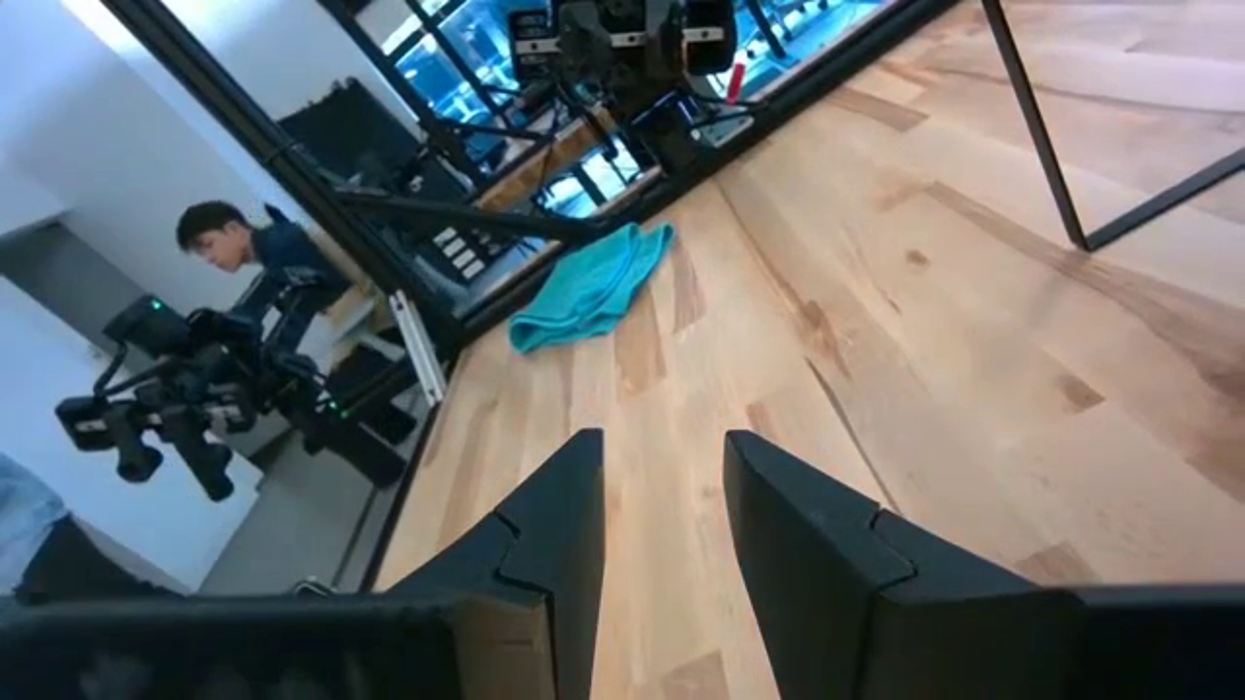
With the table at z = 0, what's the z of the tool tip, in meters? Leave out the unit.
0.155
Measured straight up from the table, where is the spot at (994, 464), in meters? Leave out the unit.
0.000
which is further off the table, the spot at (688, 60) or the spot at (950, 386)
spot at (688, 60)
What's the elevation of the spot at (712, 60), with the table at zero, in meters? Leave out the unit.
0.123
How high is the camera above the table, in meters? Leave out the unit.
0.219
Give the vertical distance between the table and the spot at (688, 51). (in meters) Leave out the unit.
0.141
